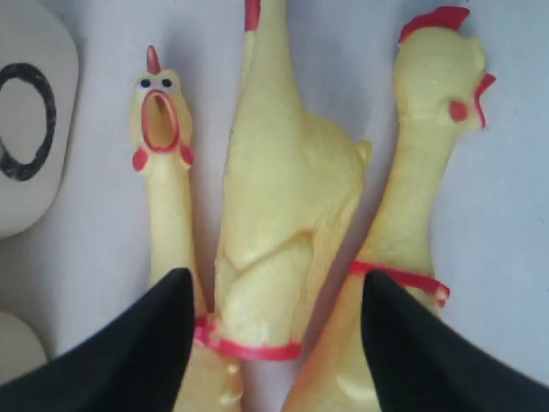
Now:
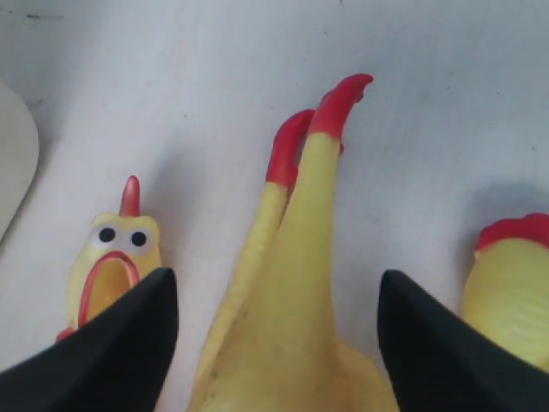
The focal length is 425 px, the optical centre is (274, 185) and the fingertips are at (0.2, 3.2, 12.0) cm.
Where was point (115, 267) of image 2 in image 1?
[157, 100]
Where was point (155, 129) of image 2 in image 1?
[155, 14]
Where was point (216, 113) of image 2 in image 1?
out of view
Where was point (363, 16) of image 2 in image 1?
out of view
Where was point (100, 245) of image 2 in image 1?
[143, 89]
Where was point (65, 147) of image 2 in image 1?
[94, 46]
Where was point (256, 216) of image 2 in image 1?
[244, 59]
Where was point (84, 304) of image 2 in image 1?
[144, 129]
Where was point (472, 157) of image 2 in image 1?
out of view
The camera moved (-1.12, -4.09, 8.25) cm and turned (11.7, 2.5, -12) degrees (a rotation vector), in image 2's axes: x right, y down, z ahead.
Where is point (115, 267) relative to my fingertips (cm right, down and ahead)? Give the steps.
In image 1: (157, 100)
Lens distortion: small
Without the rotation = (157, 100) rotated by (-11.7, -2.5, 12) degrees = (151, 163)
Shift in y = 163 - 267 = -104 px
Pixels from centre = 163 - 185 = -22 px
Depth = (focal length · move down - pixels from centre · move ahead) / shift = (425 · (-4.09) - (-22) · 8.25) / (-104) = (-1738.25 - (-181.5)) / (-104) = -1556.75 / (-104) = 15.0 cm
Right of the camera = (x - centre x) · depth / focal length = (115 - 274) · 15.0 / 425 = -5.6 cm
Down from the camera = (y - centre y) · depth / focal length = (267 - 185) · 15.0 / 425 = 2.9 cm
Offset = (right, down, depth) - fingertips = (-5.6, 2.9, 15.0) - (0.2, 3.2, 12.0) = (-5.8, -0.3, 3.0) cm
Between the fingers? no
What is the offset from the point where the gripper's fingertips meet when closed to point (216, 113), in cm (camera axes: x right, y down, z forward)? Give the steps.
In image 1: out of view, so can't triangulate
Depth ≈ 22.6 cm
Right of the camera = (x - centre x) · depth / focal length = (216 - 274) · 22.6 / 425 = -3.1 cm
Down from the camera = (y - centre y) · depth / focal length = (113 - 185) · 22.6 / 425 = -3.8 cm
Offset = (right, down, depth) - fingertips = (-3.1, -3.8, 22.6) - (0.2, 3.2, 12.0) = (-3.3, -7.0, 10.6) cm
Between the fingers? no
